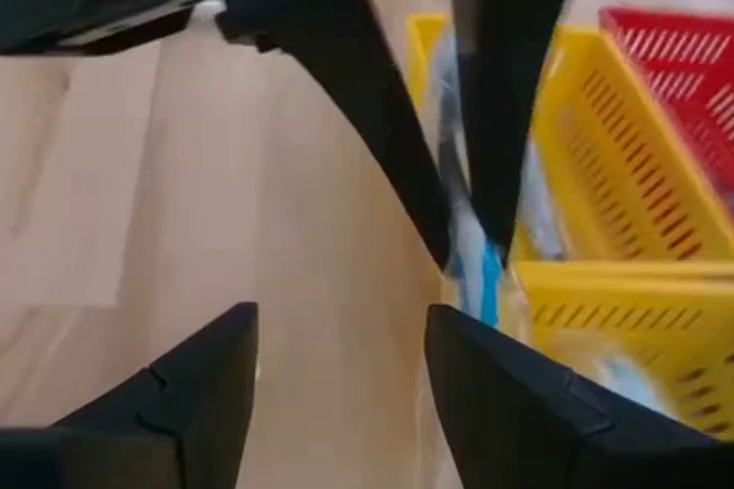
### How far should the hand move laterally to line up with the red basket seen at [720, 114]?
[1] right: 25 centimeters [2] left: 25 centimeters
1

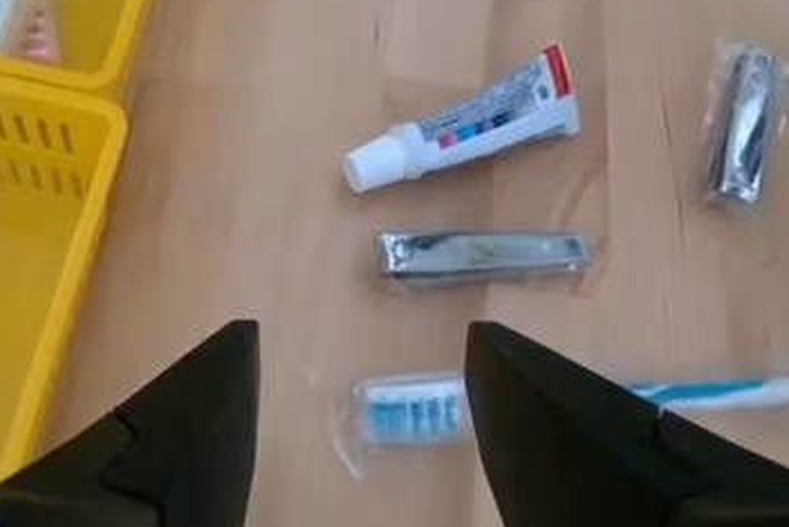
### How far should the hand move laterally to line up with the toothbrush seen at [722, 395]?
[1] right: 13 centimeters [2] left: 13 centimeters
1

